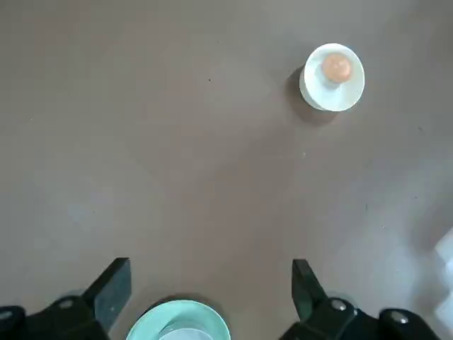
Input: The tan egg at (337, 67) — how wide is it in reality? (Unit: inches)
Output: 2.0 inches
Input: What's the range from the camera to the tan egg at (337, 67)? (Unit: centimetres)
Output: 49.2 centimetres
